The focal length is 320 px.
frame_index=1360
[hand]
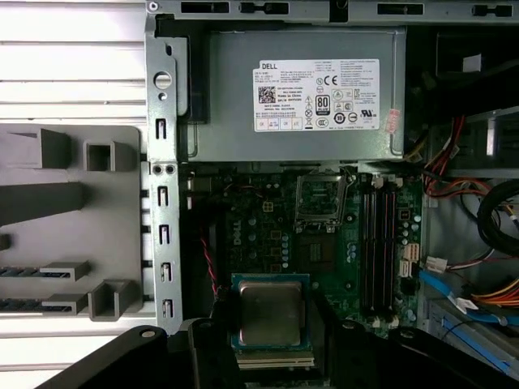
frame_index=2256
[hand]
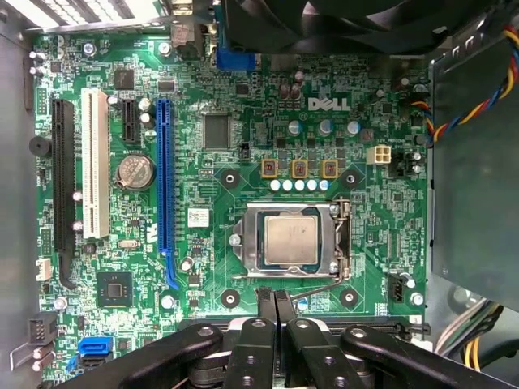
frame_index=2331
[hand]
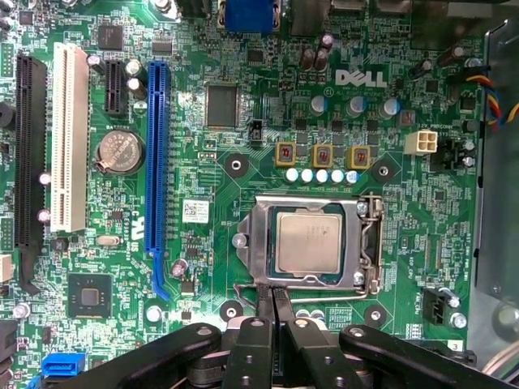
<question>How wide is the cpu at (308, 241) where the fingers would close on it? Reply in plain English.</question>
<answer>About 1.3 inches.</answer>
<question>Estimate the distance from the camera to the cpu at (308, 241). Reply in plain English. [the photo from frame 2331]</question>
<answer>Looks like 6.3 inches.</answer>
